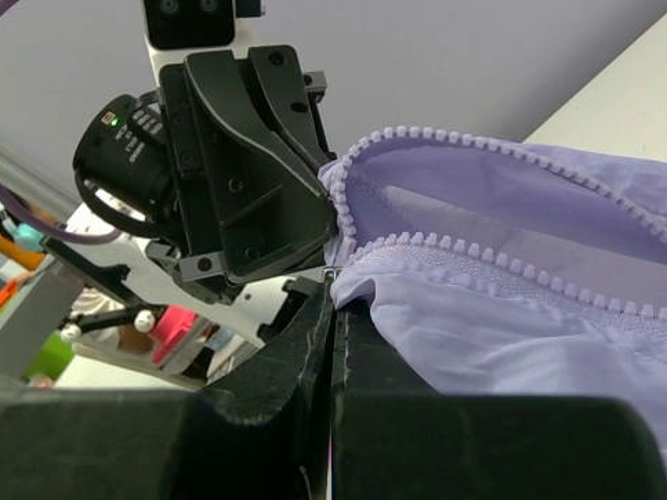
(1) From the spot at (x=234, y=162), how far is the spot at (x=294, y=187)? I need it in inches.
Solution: 2.2in
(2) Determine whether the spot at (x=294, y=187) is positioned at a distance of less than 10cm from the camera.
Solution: no
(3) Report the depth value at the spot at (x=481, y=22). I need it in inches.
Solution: 24.0in
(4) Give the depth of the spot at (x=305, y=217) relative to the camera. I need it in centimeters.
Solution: 17.7cm
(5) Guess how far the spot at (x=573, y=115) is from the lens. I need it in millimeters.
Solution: 583mm
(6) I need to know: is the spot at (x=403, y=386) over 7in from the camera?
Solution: no
